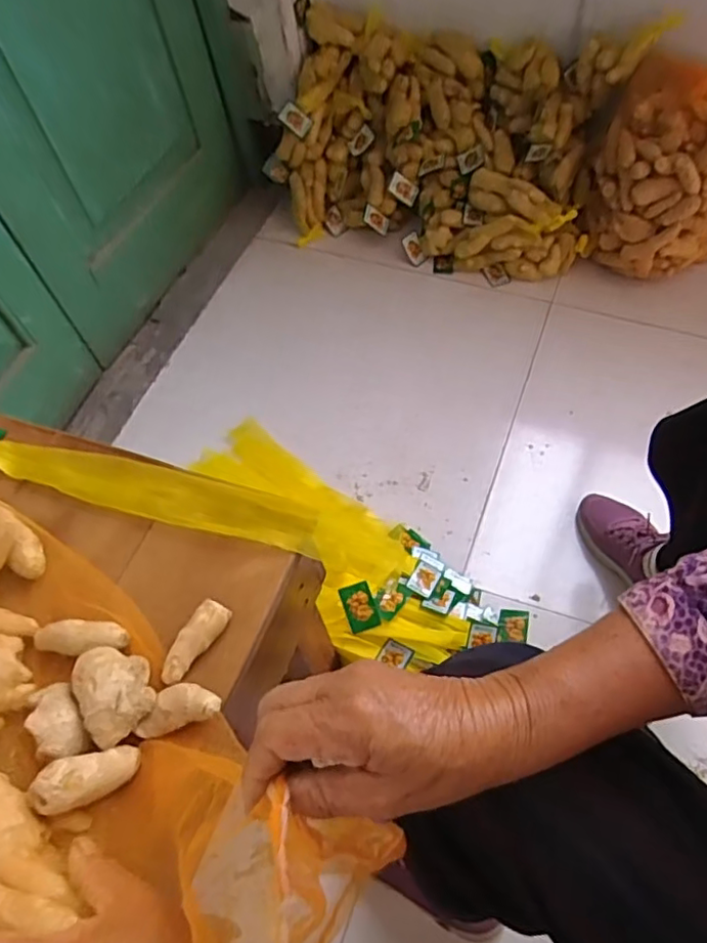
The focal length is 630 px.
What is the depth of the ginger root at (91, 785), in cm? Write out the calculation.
Edge pixels: (28, 797), (140, 760)
Actual size ≈ 7.2 cm
Size in pixels = √((140 - 28)² + (797 - 760)²) = 118 px
Depth = focal length · actual size / size in pixels = 630 · 7.2 / 118 = 38.4 cm
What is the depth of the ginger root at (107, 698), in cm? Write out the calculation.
Edge pixels: (105, 646), (105, 749)
Actual size ≈ 6.8 cm
Size in pixels = 749 - 646 = 103 px
Depth = focal length · actual size / size in pixels = 630 · 6.8 / 103 = 41.6 cm
